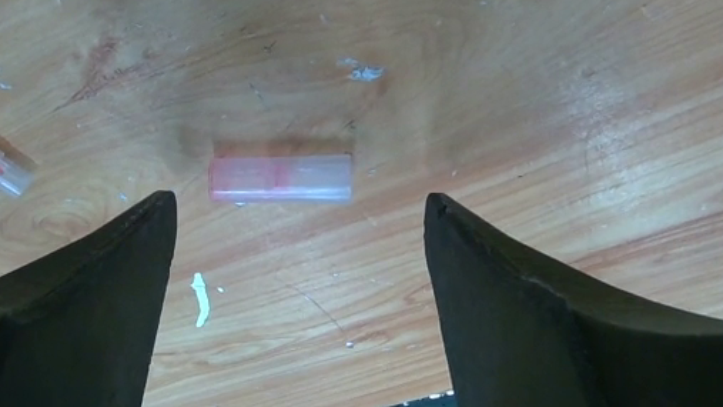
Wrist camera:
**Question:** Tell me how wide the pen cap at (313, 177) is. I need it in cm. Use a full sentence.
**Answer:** The pen cap at (313, 177) has a width of 1.2 centimetres.

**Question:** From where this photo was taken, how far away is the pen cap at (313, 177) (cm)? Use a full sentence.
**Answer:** The range from the camera to the pen cap at (313, 177) is 14.9 centimetres.

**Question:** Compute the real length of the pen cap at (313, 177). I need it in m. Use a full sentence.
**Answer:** A ruler laid along the pen cap at (313, 177) would read about 0.038 metres.

